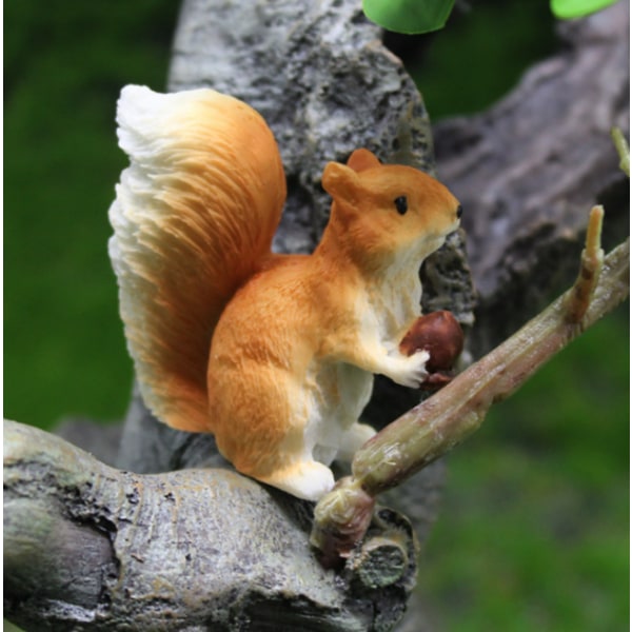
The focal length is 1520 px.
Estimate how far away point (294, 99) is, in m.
0.41
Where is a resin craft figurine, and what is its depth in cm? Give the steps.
Pixel: (258, 298)
Opposite edges: (138, 86), (350, 459)
Size in pixels = √((350 - 138)² + (459 - 86)²) = 429 px
True size ≈ 9.4 cm
Distance = focal length × true size / size in pixels = 1520 × 9.4 / 429 = 33.3 cm
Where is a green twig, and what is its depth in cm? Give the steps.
Pixel: (469, 396)
Opposite edges: (311, 538), (627, 251)
Size in pixels = √((627 - 311)² + (538 - 251)²) = 427 px
True size ≈ 8.8 cm
Distance = focal length × true size / size in pixels = 1520 × 8.8 / 427 = 31.3 cm
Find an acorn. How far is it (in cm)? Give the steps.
Pixel: (435, 342)
Opposite edges: (430, 314), (442, 382)
Size in pixels = √((442 - 430)² + (382 - 314)²) = 69 px
True size ≈ 1.5 cm
Distance = focal length × true size / size in pixels = 1520 × 1.5 / 69 = 33.0 cm
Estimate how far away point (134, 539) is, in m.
0.31
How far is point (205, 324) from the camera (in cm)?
35.5
